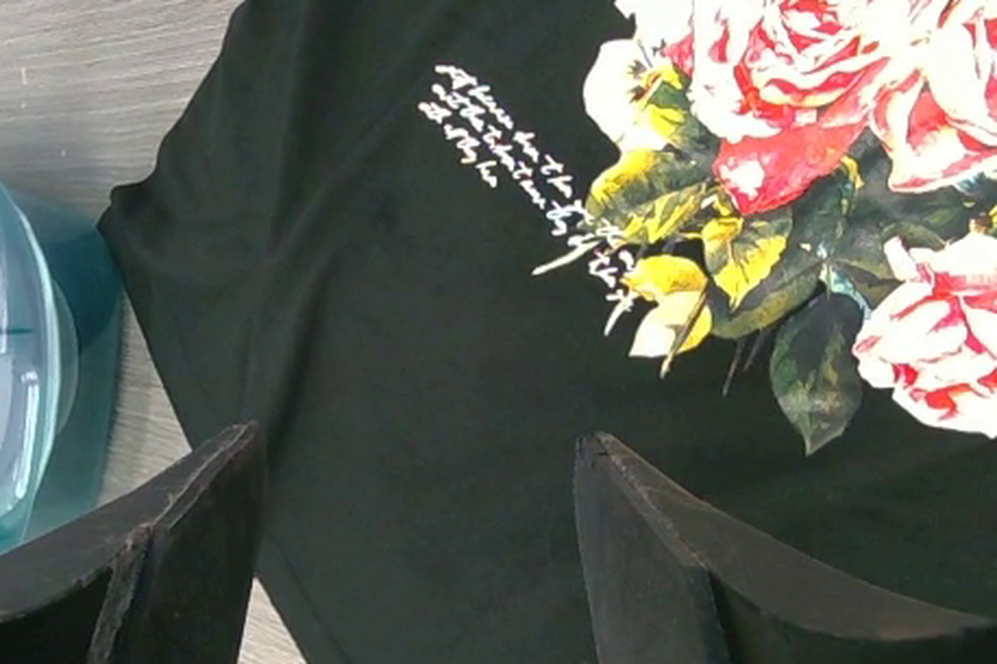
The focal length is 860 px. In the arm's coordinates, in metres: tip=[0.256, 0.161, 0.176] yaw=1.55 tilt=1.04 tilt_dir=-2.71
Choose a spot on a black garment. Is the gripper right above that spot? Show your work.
Black garment: at (331, 288)
Going straight down, the gripper lands at: (712, 406)
Offset right in the image ~ -0.158 m
Offset up in the image ~ 0.045 m
Image right, in the arm's axes = (cos(yaw), sin(yaw)) = (cos(1.55), sin(1.55)) = (0.021, 1.000)
Image up, in the arm's axes = (-sin(yaw), cos(yaw)) = (-1.000, 0.021)
Move = offset right * image right + offset up * image up = -0.158 * (0.021, 1.000) + 0.045 * (-1.000, 0.021) = (-0.048, -0.157) m
New position = tip + move = (0.256, 0.161) + (-0.048, -0.157) = (0.208, 0.004) m
Distance to move = sqrt((-0.048)**2 + (-0.157)**2) = 0.164 m
Lined up (within 0.02 m)? 0.164 >= 0.02, so no
